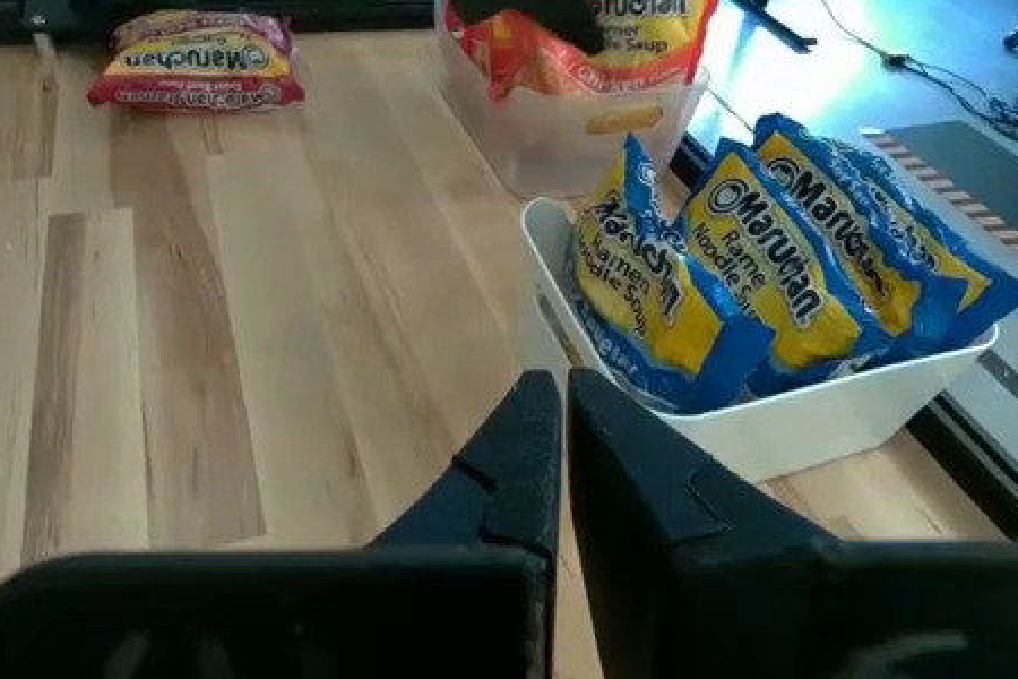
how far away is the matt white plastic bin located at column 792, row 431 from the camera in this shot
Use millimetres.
307 millimetres
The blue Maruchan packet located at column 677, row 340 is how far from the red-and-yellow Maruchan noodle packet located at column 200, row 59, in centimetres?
39.0 centimetres
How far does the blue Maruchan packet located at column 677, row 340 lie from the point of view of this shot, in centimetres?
27.5 centimetres
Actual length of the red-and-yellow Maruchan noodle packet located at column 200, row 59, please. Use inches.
4.6 inches
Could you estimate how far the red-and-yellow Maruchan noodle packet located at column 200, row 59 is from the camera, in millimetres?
499 millimetres
